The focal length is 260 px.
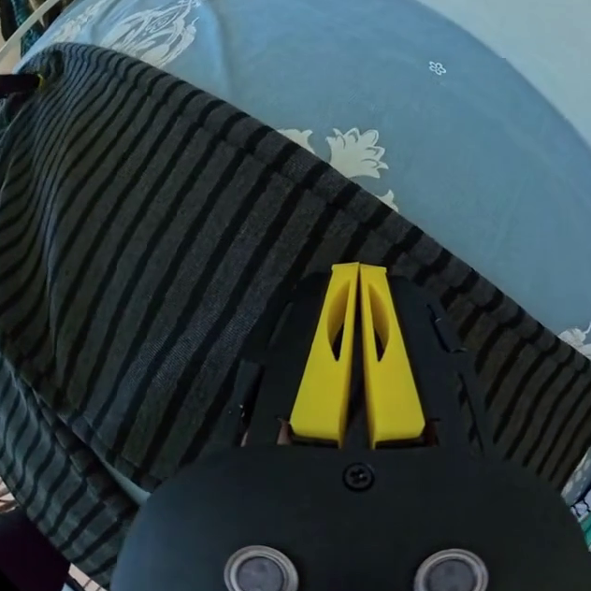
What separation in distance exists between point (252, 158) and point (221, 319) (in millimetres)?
99

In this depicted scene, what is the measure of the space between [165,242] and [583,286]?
1.105 feet

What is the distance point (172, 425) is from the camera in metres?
0.151

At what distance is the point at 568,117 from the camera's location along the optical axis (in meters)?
0.142

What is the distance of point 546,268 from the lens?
0.143 metres

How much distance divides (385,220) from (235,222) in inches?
3.48

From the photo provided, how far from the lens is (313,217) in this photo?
5.80 inches

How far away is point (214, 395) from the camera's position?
0.150 meters

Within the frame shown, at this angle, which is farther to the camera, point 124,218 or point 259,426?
point 124,218

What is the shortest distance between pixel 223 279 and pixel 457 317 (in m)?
0.142

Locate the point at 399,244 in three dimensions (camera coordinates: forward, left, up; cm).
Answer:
(14.1, -6.0, 3.0)

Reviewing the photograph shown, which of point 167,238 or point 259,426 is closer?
point 259,426

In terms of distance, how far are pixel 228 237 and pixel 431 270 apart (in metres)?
0.122

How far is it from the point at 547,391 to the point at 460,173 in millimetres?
185

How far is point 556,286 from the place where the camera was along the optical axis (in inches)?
5.56

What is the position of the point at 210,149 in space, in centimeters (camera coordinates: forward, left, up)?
(15.4, 6.0, 9.2)

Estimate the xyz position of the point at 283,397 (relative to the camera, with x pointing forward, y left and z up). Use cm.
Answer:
(7.0, 0.4, -2.8)

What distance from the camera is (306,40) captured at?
0.539ft

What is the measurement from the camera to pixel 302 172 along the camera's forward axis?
0.146 meters

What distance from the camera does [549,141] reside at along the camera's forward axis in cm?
14.4
